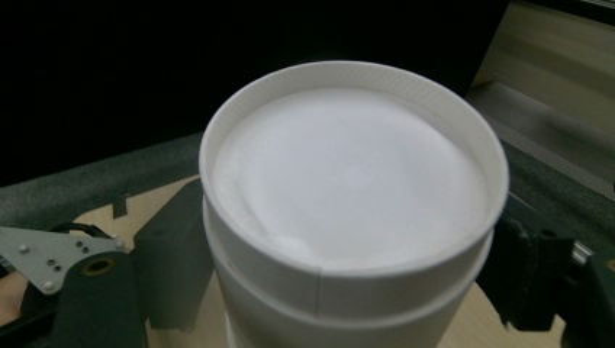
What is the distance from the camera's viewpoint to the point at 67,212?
4.464 feet

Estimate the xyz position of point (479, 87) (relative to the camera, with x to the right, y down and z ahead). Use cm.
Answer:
(106.3, -53.0, 193.3)

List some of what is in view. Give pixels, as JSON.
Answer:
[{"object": "top cup", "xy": [353, 196]}]

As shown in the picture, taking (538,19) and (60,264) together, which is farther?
(538,19)

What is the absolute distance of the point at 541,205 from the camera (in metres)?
1.331

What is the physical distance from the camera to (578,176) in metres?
1.429

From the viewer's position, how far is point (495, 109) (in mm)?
1771

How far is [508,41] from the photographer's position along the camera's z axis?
4.663 ft

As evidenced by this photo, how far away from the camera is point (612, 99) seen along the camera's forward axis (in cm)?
117.3

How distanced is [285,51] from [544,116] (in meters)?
1.530

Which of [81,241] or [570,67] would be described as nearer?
[81,241]

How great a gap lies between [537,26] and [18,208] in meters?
2.370

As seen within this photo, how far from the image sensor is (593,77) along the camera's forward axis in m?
1.200

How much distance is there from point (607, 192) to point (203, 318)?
173.2 cm

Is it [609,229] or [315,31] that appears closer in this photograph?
[315,31]

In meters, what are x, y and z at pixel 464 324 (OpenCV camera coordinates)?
(0.184, 0.175, 0.364)

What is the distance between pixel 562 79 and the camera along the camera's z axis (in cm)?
128.8

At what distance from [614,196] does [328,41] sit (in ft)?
4.546
